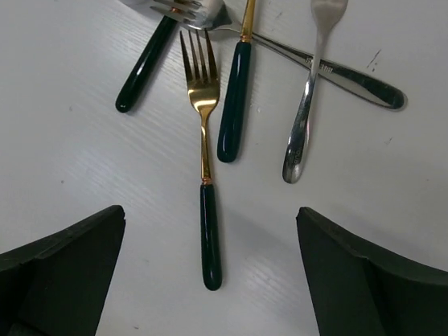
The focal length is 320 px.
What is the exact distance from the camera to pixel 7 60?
264 mm

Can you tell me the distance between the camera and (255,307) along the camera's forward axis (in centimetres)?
24.2

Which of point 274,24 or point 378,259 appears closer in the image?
point 378,259

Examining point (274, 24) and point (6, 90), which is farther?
point (6, 90)

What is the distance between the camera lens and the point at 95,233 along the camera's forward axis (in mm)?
115

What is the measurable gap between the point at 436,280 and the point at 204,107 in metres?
0.191

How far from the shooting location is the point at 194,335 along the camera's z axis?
0.256 metres

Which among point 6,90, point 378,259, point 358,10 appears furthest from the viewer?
point 6,90

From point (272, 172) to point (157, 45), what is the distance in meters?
0.125

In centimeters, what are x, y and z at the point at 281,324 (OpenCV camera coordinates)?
(4.4, 12.0, 23.9)

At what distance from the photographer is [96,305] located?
11.6cm

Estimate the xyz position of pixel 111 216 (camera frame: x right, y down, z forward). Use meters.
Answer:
(-0.047, 0.020, 0.132)

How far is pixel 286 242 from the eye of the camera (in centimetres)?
23.2

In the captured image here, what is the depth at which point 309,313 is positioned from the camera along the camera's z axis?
0.234 m

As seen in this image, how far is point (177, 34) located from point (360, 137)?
14.9cm

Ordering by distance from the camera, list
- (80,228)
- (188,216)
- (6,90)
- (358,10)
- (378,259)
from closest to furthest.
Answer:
(378,259)
(80,228)
(358,10)
(188,216)
(6,90)

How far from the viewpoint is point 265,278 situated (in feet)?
0.780

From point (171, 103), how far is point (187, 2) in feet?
0.237

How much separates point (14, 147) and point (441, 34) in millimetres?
335

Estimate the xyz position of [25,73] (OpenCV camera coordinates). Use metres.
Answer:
(-0.167, -0.079, 0.262)

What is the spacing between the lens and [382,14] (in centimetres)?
20.3

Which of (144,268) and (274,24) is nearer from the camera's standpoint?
(274,24)

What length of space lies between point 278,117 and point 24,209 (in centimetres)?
23.4
